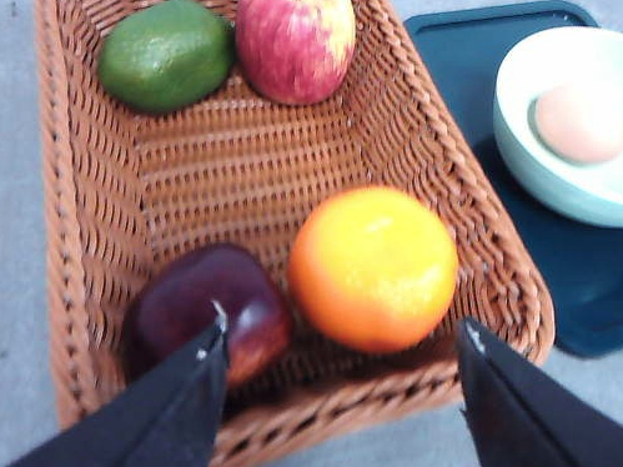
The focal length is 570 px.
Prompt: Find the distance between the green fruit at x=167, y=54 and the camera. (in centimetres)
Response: 30.5

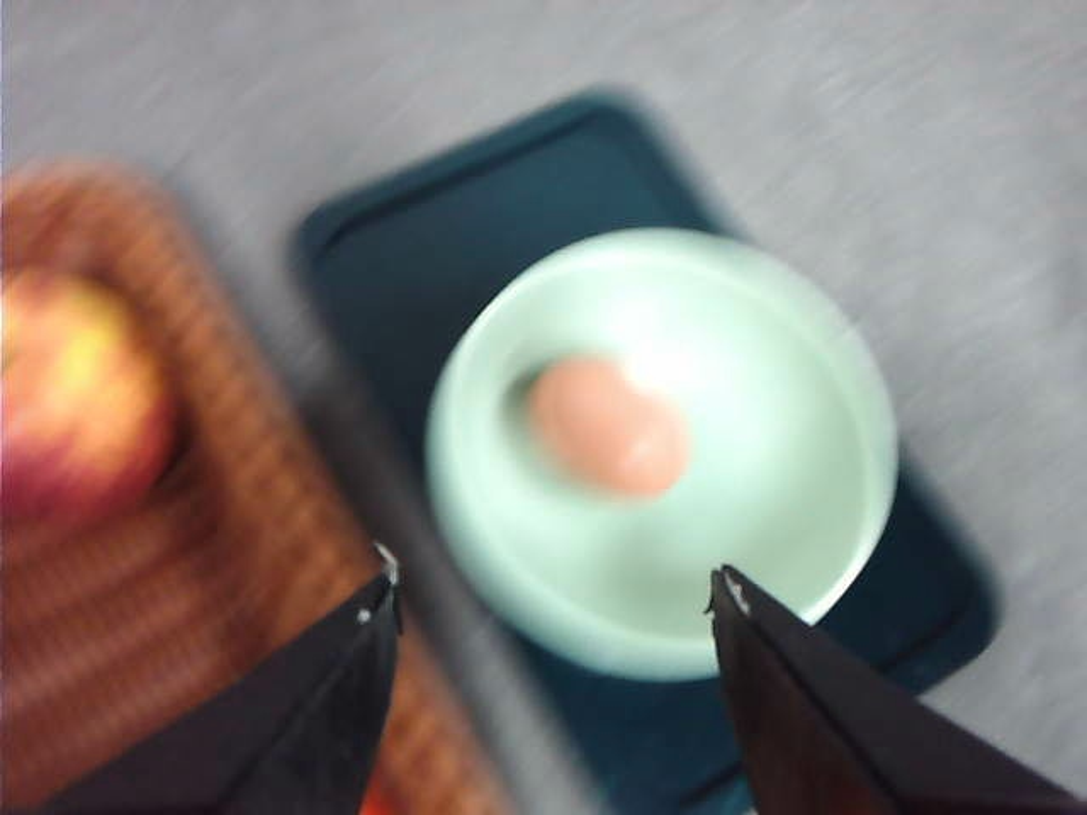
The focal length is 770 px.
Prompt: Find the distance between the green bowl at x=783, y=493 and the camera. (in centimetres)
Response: 26.9

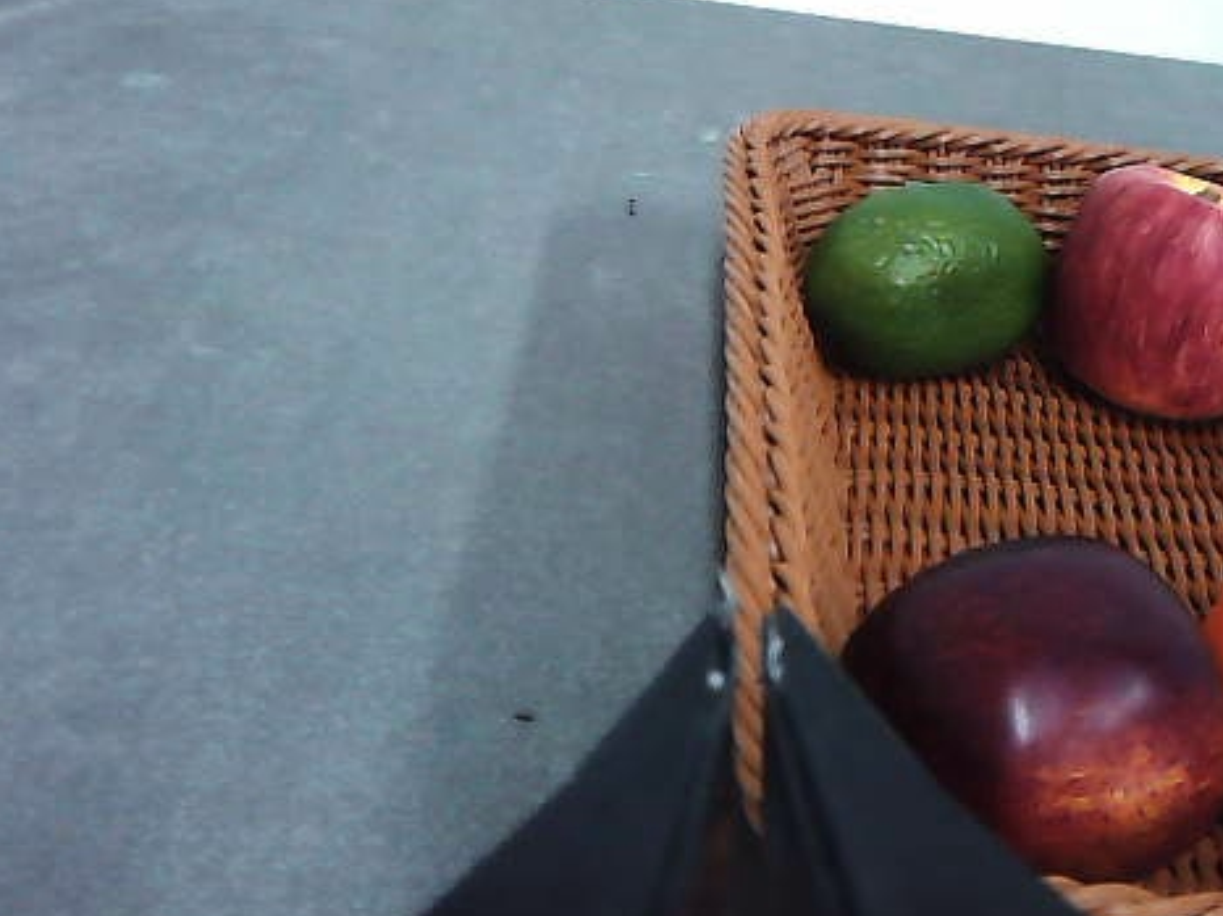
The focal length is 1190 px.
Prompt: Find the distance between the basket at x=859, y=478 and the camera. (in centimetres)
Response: 32.0

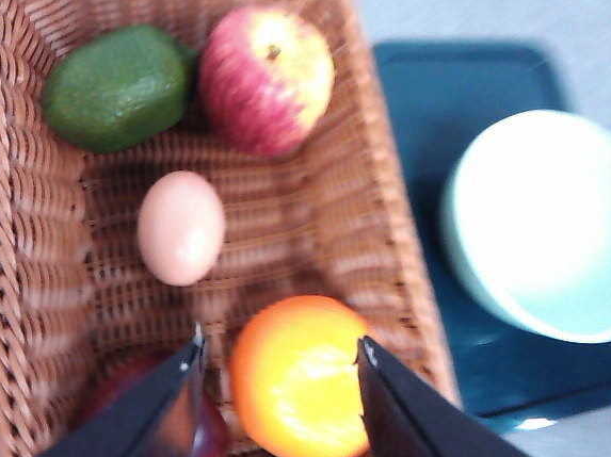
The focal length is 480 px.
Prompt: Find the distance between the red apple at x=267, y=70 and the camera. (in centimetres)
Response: 23.4

